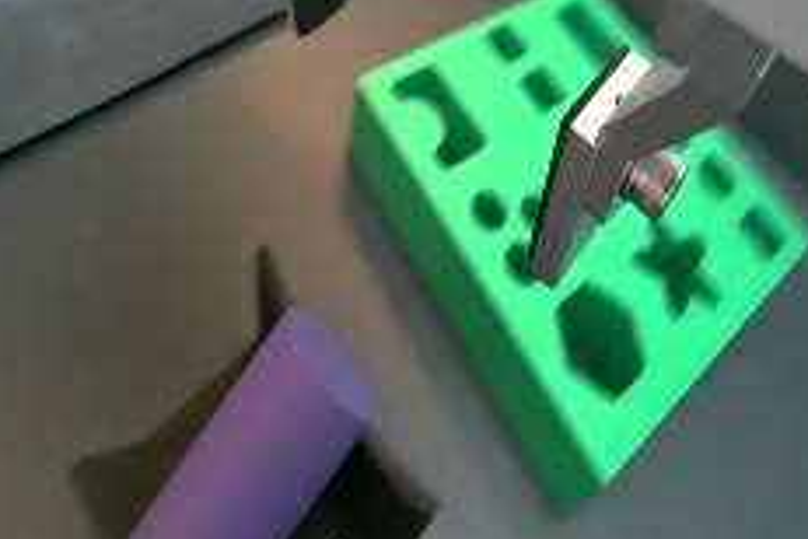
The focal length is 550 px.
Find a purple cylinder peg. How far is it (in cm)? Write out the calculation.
Location: (299, 407)
Edges: (189, 449), (294, 523)
Size in pixels = √((294 - 189)² + (523 - 449)²) = 128 px
True size ≈ 4.9 cm
Depth = focal length × true size / size in pixels = 550 × 4.9 / 128 = 21.1 cm
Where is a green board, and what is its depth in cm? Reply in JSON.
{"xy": [452, 138], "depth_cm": 38.6}
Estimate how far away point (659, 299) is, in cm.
32.2
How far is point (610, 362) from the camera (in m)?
0.33
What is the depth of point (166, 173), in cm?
35.2
